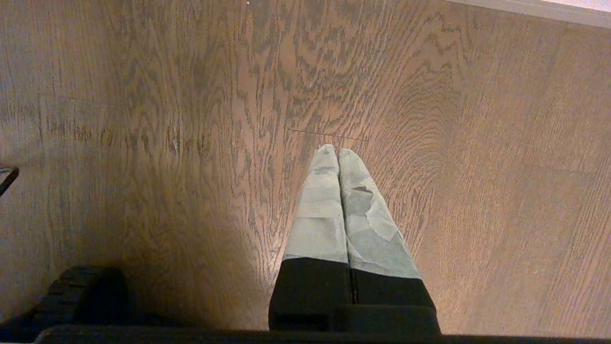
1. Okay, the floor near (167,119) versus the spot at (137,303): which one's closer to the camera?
The floor near (167,119)
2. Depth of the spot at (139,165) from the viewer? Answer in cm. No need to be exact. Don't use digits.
Fifty-one centimetres
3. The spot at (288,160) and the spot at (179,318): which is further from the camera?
The spot at (179,318)
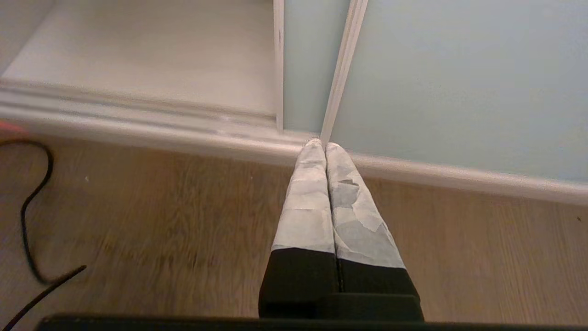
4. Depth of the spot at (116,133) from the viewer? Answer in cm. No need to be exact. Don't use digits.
Seventy-five centimetres
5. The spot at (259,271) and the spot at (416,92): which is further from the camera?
The spot at (259,271)
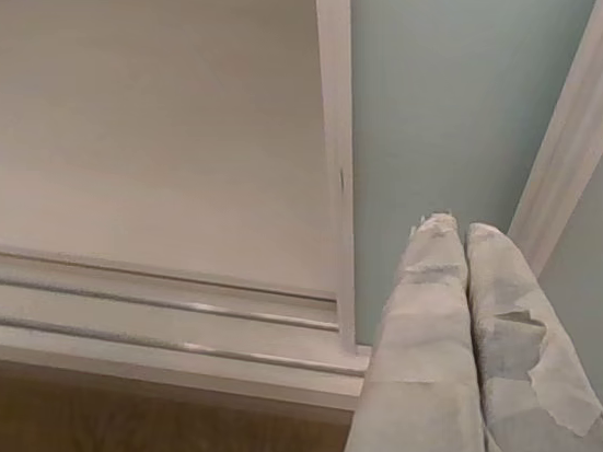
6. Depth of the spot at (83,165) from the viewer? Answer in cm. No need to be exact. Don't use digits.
Seventy-seven centimetres
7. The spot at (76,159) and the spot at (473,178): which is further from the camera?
The spot at (76,159)
